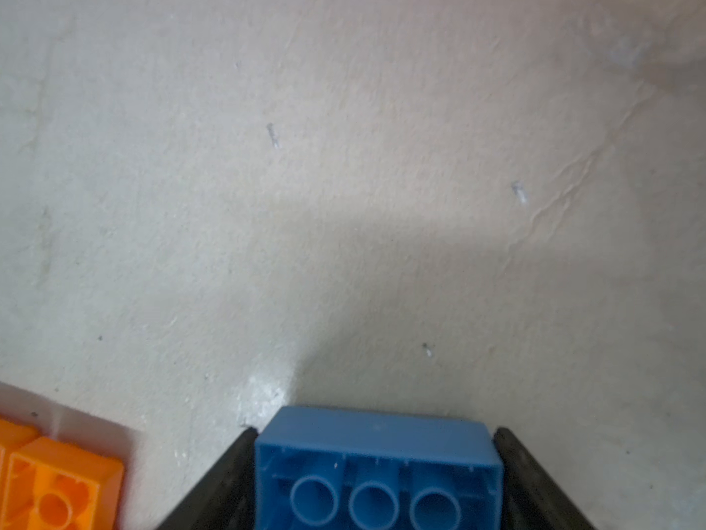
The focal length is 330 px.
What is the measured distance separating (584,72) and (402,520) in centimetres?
12.7

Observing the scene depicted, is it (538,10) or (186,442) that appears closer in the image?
(538,10)

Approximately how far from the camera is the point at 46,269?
0.407ft

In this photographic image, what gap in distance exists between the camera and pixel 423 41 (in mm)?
99

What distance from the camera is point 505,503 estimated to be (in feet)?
0.26

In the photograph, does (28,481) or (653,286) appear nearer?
(653,286)

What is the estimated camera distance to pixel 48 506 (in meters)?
0.12

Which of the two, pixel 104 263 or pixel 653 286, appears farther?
pixel 104 263

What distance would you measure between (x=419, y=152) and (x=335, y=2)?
50mm

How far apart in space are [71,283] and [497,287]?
0.14 metres

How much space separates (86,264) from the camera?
121 millimetres

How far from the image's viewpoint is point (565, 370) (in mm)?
98

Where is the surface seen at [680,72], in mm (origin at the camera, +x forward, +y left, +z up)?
(88, -93, 51)

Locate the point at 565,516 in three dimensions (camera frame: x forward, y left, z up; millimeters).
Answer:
(62, -41, -46)

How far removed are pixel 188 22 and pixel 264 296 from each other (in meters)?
0.09

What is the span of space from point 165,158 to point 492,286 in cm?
11.2

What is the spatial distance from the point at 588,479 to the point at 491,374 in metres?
0.04

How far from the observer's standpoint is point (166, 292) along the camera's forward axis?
118 mm

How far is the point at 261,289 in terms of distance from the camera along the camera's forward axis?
0.11 meters

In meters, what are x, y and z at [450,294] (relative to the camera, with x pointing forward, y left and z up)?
(0.102, -0.031, -0.009)

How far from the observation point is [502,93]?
3.79 inches
